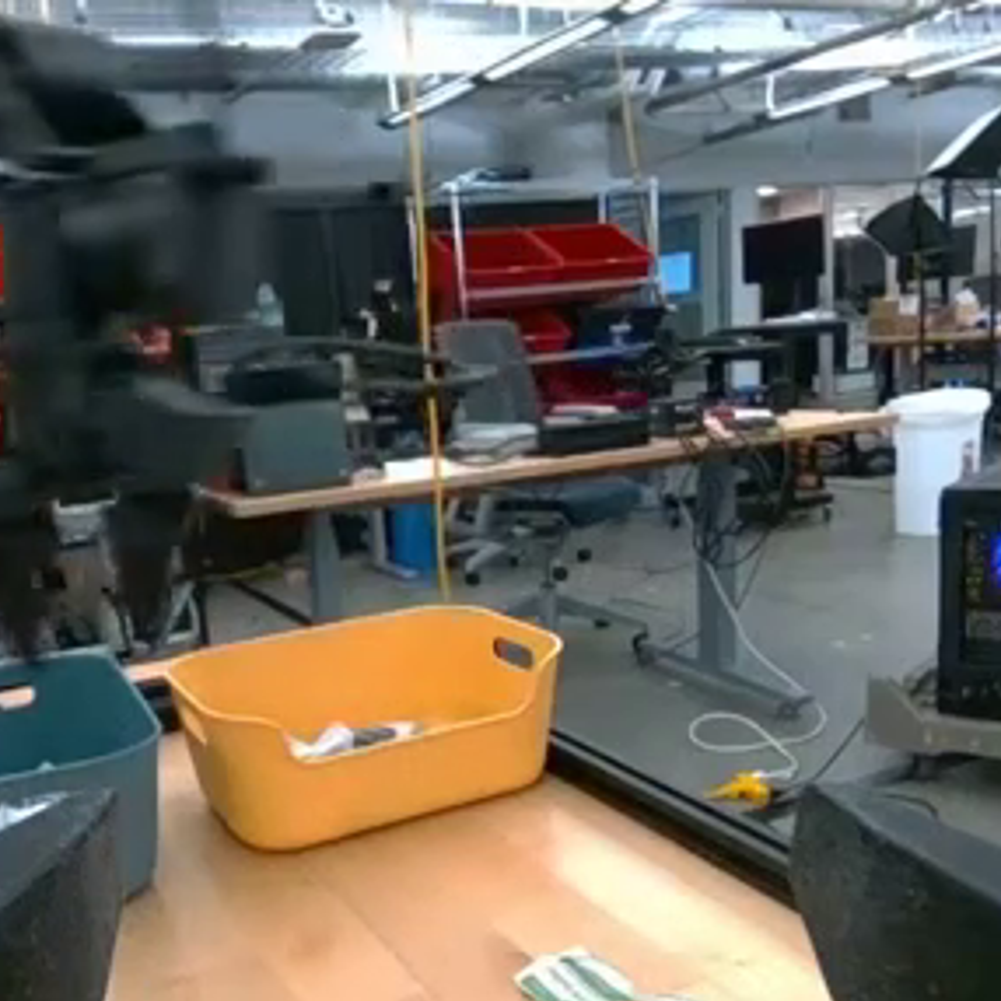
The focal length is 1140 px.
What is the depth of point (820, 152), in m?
5.277
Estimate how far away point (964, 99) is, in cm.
522.6
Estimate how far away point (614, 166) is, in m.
5.280
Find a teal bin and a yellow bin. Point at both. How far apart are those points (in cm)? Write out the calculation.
Teal bin: pixel (61, 733), depth ~ 68.1 cm
Yellow bin: pixel (358, 715), depth ~ 70.7 cm
Difference in the image plane ~ 17.9 cm
Depth difference = 70.7 - 68.1 = 2.6 cm
Distance = sqrt(difference in the image plane**2 + depth difference**2) = sqrt(17.9**2 + 2.6**2) = 18.1 cm
